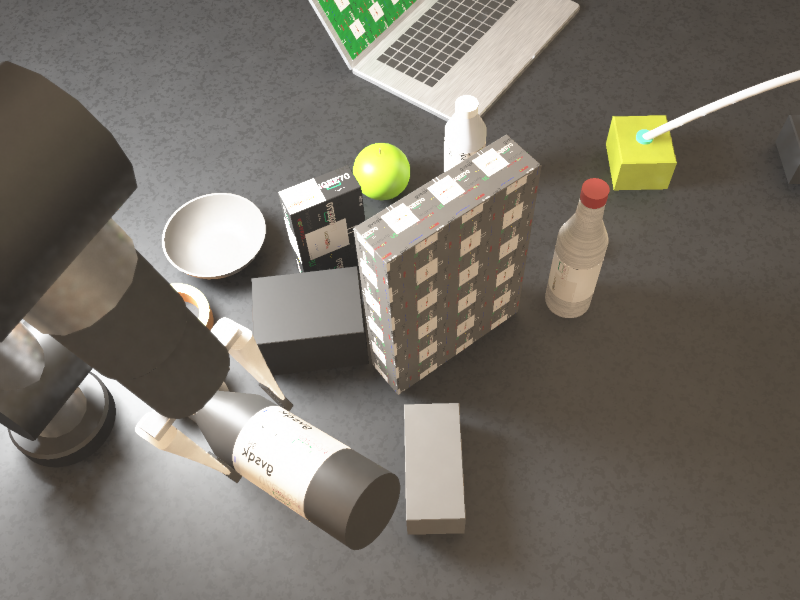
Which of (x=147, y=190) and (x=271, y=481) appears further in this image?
(x=147, y=190)

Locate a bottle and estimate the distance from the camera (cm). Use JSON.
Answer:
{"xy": [301, 466], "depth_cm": 59.7}

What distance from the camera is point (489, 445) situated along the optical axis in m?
1.02

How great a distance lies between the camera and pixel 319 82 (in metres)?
1.35

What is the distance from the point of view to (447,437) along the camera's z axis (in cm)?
96.4

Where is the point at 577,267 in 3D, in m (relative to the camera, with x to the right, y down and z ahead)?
(0.213, -0.039, 1.005)

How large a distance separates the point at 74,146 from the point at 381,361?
26.14 inches

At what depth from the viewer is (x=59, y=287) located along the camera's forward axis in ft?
1.39

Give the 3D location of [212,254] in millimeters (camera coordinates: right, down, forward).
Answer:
(-263, -64, 1175)

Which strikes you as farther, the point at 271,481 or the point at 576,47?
the point at 576,47

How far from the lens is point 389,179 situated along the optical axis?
116.4 cm

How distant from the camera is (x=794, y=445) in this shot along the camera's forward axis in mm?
1002

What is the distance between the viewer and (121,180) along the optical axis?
42.3 centimetres

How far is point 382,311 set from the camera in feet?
2.97

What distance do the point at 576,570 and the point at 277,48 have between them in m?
0.95

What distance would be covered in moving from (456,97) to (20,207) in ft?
3.28

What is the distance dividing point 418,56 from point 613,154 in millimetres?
365
